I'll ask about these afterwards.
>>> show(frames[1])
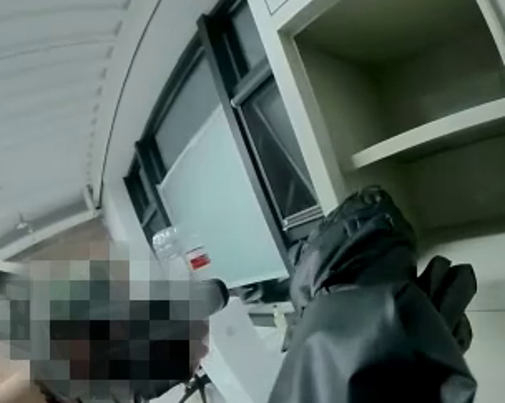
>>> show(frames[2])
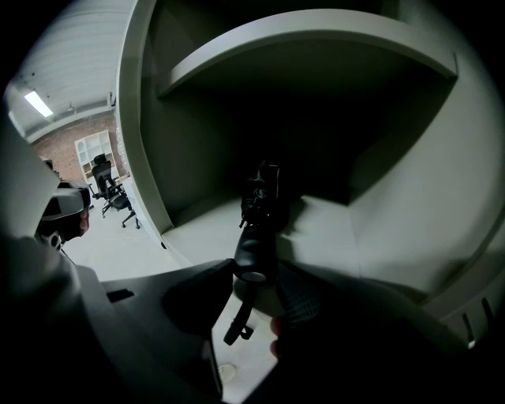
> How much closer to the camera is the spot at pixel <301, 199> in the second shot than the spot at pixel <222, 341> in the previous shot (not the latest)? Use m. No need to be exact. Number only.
1.0
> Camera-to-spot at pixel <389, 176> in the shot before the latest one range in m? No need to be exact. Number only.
0.5
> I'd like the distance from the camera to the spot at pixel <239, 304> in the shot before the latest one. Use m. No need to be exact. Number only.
1.4
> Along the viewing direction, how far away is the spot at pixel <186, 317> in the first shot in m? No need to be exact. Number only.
0.2
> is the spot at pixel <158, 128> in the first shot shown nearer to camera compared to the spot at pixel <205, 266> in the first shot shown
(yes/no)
No.
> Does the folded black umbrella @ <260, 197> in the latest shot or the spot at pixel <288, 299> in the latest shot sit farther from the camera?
folded black umbrella @ <260, 197> in the latest shot
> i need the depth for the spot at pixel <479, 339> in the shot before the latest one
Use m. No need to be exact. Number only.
0.2
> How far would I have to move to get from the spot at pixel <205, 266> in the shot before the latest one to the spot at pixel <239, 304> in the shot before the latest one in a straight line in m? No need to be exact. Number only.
0.3
